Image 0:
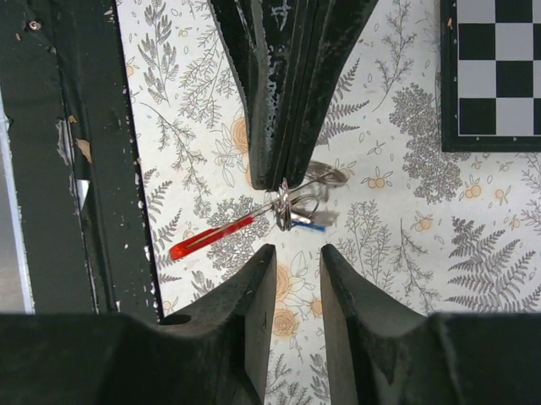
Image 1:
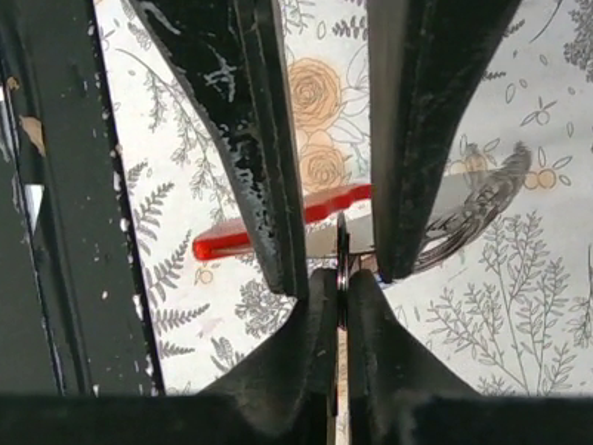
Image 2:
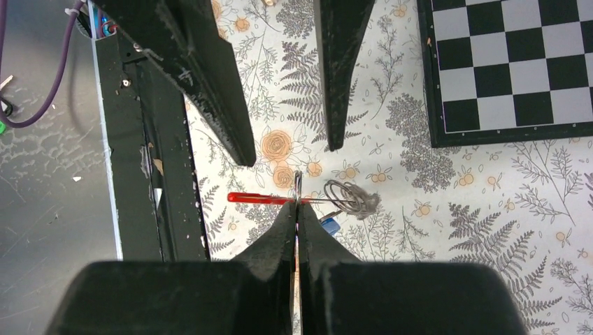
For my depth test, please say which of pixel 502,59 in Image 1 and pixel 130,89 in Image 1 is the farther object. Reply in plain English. Farther: pixel 130,89 in Image 1
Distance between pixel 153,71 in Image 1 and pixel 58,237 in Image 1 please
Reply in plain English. They're about 11.3 cm apart.
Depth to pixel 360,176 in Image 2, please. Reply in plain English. Around 36.1 cm.
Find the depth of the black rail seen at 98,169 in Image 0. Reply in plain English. It's roughly 37.3 cm from the lens.
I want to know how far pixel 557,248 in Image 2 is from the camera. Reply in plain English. It's roughly 31.9 cm from the lens.
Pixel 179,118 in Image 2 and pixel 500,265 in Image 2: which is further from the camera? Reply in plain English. Pixel 179,118 in Image 2 is further away.
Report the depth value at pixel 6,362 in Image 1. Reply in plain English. 40.1 cm, roughly.
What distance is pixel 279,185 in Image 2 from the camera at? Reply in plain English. 37.8 cm, roughly.
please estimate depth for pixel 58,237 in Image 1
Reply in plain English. That's 38.9 cm.
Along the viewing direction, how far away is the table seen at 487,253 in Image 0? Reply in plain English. Estimated at 34.4 cm.
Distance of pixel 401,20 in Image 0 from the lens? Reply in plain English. It's 35.4 cm away.
